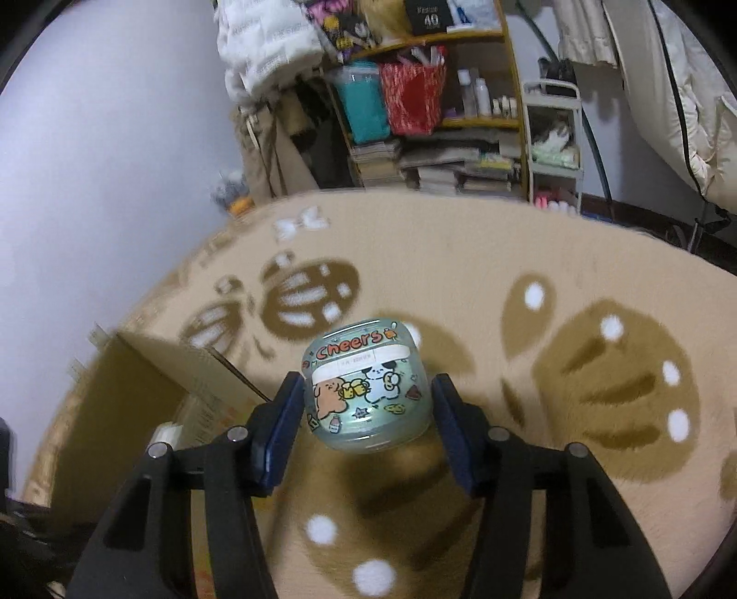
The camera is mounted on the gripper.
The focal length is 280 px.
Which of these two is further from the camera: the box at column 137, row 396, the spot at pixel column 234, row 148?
spot at pixel column 234, row 148
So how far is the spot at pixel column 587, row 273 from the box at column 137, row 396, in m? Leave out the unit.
0.42
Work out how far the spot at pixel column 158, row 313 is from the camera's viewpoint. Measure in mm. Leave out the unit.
378
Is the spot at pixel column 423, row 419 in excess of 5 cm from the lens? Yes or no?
yes
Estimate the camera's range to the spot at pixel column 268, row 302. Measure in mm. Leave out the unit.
296
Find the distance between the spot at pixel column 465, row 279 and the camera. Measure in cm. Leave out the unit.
25
